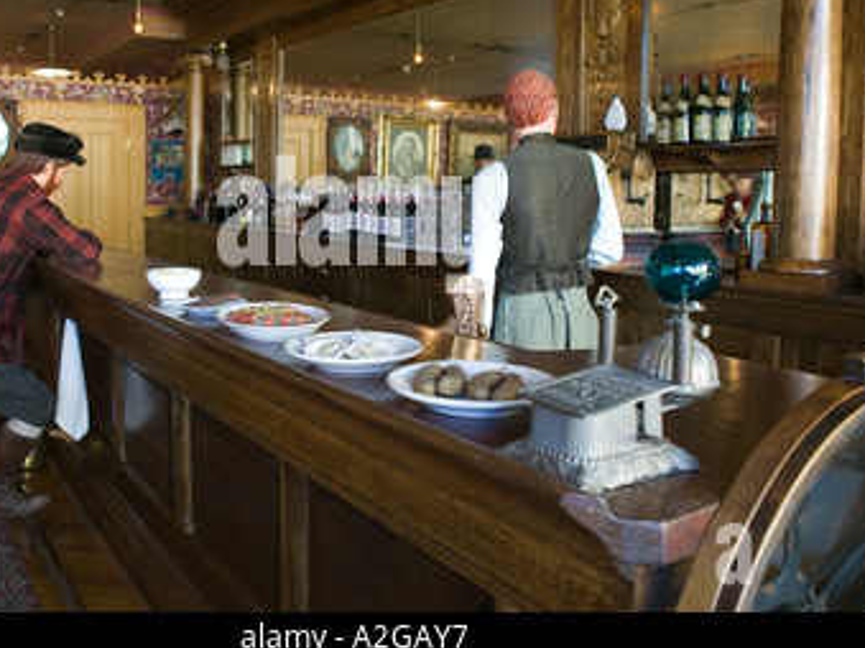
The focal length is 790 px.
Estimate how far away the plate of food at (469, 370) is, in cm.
133.9
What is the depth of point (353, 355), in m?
1.697
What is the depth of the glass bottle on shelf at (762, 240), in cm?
357.2
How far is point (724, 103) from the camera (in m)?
3.785
